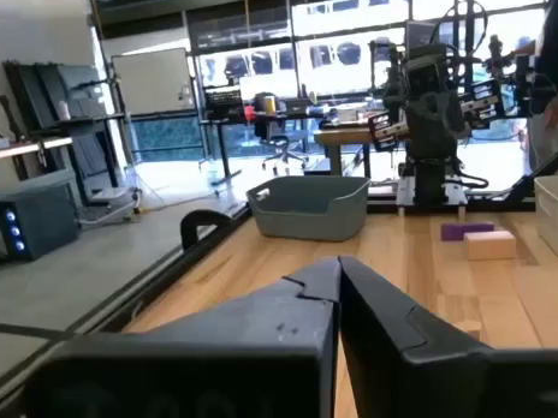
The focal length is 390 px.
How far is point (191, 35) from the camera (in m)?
4.409
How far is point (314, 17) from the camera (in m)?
4.271
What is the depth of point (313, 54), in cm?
437.2
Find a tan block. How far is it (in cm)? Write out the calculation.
Position in the image: (491, 245)
Endpoints: (467, 246), (515, 244)
Apparent size = √((515 − 467)² + (246 − 244)²) = 48 px
Actual size ≈ 6.3 cm
Depth = focal length × actual size ÷ apparent size = 390 × 6.3 ÷ 48 = 51.2 cm
